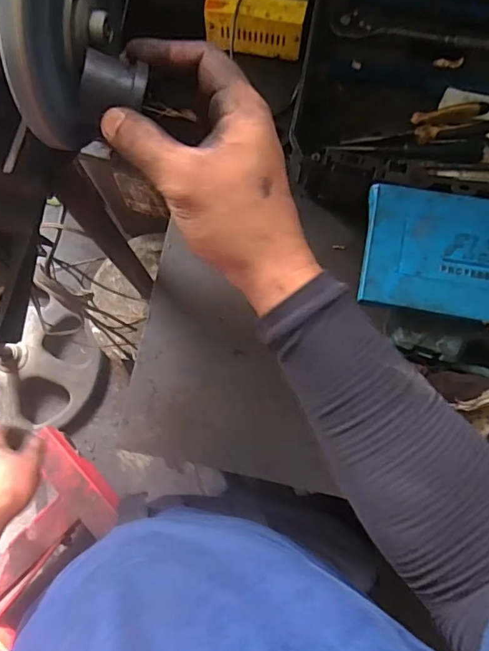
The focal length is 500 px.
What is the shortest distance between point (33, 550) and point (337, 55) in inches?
47.99

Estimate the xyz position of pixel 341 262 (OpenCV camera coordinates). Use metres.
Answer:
(0.131, -0.085, 0.691)

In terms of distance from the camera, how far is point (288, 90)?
729mm

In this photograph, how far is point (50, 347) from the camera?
1430 mm

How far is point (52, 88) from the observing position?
0.285m

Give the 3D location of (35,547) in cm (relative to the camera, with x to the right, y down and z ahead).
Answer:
(-51.1, 54.1, 117.1)

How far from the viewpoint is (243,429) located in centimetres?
66.5

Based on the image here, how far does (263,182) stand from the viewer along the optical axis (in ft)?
0.930

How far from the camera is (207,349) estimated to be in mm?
668

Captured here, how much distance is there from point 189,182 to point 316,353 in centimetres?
12.4

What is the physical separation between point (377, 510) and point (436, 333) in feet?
1.115

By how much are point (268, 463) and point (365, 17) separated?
24.20 inches

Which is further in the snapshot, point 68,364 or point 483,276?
point 68,364

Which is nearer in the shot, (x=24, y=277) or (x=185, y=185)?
(x=185, y=185)

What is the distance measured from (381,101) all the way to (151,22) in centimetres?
71.0

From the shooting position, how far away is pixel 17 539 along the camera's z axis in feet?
3.847

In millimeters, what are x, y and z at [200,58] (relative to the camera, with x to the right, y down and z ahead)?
(-27, -158, 297)

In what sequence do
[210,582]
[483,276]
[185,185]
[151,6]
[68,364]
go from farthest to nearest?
[68,364] → [151,6] → [483,276] → [210,582] → [185,185]

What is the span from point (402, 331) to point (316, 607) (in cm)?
38.7

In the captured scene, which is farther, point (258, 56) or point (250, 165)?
point (258, 56)

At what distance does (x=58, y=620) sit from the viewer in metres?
0.334

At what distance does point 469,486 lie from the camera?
0.979 feet

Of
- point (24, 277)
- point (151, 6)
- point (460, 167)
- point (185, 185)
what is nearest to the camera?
point (185, 185)
